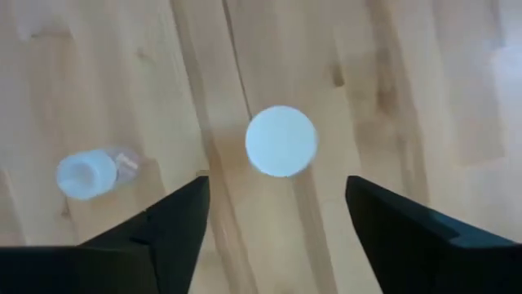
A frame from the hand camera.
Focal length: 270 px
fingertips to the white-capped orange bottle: 63 mm
